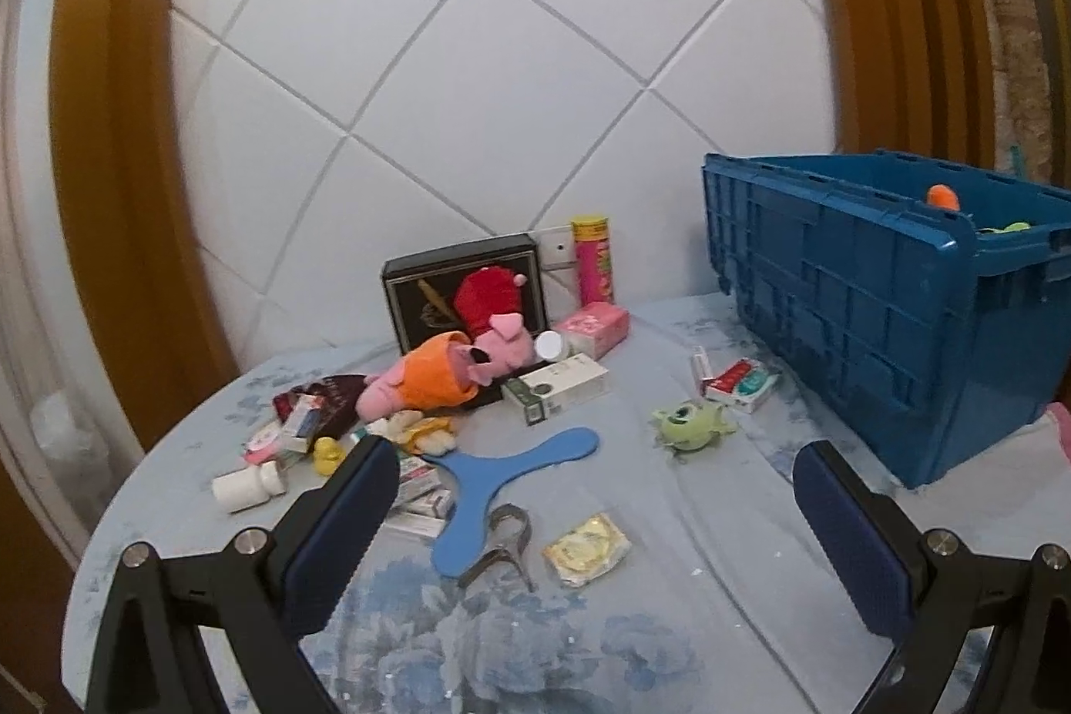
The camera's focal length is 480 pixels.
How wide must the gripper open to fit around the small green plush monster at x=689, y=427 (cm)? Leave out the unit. 7.9
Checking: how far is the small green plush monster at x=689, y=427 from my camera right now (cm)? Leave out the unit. 52.4
